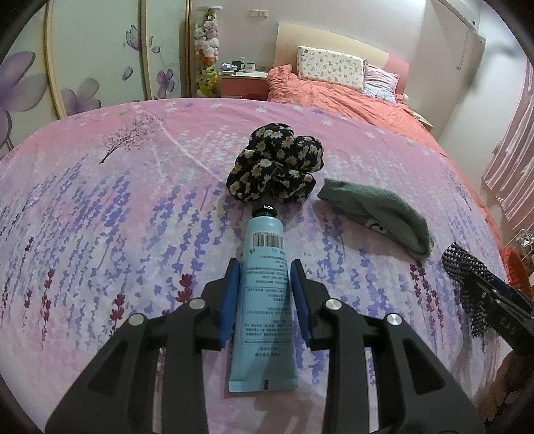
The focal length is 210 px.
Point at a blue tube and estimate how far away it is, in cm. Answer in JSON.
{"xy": [264, 300], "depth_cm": 9.7}
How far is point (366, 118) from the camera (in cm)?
109.5
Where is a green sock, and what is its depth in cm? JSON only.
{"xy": [377, 214], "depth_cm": 14.5}
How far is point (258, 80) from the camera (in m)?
1.477
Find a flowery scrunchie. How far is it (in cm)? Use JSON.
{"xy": [277, 164], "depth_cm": 14.1}
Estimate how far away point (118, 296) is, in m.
0.105
